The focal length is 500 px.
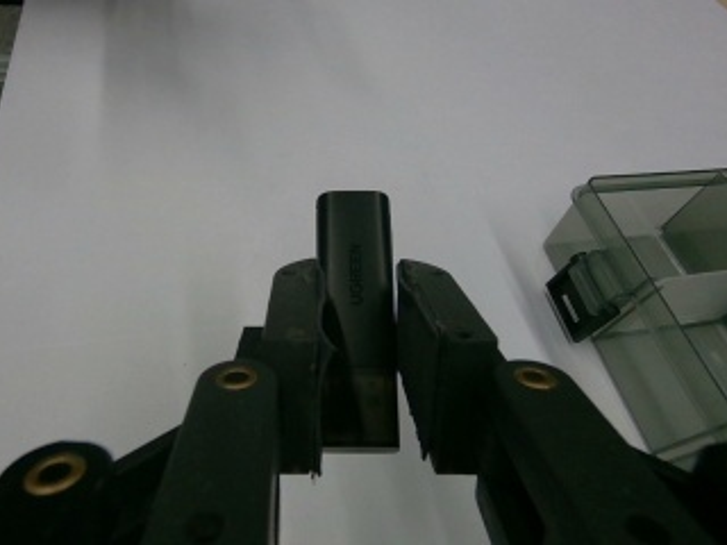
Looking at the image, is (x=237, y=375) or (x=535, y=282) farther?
(x=535, y=282)

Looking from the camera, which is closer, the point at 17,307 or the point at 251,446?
the point at 251,446

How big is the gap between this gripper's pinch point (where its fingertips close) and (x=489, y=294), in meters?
0.113

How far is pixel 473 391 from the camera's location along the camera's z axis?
7.6 cm

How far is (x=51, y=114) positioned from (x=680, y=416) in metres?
0.287

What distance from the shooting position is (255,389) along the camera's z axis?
6.5 centimetres

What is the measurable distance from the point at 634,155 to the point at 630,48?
0.115 meters

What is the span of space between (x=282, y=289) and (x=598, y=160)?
0.796ft

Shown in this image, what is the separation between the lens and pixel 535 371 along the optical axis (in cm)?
7.4

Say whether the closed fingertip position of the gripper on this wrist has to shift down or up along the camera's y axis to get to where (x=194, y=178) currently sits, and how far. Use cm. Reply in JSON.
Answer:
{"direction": "up", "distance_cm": 4.9}

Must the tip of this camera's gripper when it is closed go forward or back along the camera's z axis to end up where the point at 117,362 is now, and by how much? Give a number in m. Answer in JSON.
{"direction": "forward", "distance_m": 0.053}

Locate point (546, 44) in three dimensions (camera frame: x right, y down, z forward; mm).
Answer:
(119, -151, 336)

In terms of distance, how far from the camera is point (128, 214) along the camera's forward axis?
0.660 feet

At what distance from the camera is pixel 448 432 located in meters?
0.078

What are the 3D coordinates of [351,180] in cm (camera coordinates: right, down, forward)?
(-0.6, -4.4, 23.5)

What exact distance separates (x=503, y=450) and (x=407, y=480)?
0.338ft

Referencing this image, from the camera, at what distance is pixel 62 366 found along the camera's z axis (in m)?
0.161

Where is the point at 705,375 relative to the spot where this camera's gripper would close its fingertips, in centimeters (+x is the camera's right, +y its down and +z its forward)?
(10.4, 2.5, 4.5)

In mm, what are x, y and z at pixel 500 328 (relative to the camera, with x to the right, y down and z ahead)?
(54, 22, 204)

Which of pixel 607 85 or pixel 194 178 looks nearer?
pixel 194 178

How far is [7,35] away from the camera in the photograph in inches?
45.20

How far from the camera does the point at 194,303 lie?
0.604ft

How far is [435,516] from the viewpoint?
0.159 metres

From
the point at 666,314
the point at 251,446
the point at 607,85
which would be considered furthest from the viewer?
the point at 607,85

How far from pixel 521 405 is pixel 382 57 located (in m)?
0.273

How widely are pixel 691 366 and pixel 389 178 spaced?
0.140m

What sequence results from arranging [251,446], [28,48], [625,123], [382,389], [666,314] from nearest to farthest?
1. [251,446]
2. [382,389]
3. [666,314]
4. [28,48]
5. [625,123]
